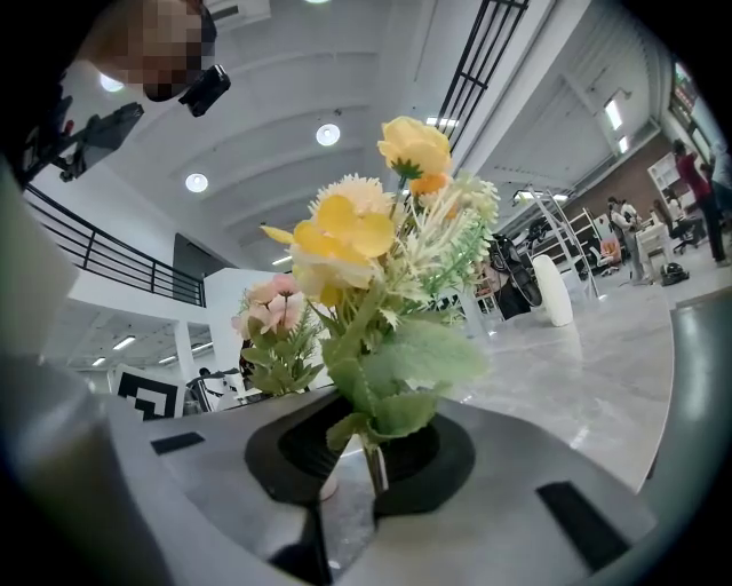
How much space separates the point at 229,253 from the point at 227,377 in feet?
14.437

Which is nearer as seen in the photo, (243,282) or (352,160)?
(243,282)

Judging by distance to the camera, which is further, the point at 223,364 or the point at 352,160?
the point at 352,160

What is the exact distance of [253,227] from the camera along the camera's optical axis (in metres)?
5.386

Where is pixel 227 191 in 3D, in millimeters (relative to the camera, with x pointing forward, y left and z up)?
(3714, 3996, 3054)

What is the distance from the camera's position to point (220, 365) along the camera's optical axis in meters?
3.106

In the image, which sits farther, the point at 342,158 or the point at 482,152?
the point at 342,158

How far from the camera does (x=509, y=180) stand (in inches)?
85.60

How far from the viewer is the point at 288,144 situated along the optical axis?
136.02 inches

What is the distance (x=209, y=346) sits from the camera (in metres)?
3.860

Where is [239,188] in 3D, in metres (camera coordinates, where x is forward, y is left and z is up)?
(3.868, 3.673, 3.186)

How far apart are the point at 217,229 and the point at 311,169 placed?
3.564 meters

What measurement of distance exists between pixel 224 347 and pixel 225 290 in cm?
134.6

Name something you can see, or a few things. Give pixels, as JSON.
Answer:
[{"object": "yellow blooms", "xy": [366, 240]}]

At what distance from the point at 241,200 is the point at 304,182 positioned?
2072 mm

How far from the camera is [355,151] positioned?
4320 millimetres

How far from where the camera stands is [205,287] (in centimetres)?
345.5

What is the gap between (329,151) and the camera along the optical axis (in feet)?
13.486
